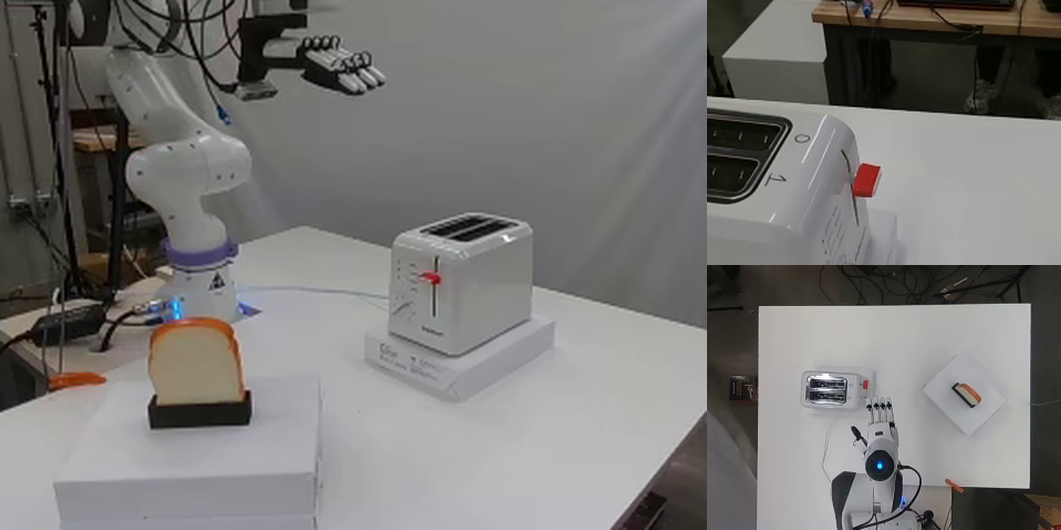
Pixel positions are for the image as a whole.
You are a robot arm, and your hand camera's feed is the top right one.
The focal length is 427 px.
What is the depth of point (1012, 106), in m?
2.199
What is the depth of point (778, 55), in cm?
158.3
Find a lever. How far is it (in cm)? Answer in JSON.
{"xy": [867, 179], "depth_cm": 39.3}
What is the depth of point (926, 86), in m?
2.370
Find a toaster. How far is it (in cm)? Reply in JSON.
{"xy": [748, 202], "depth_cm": 31.7}
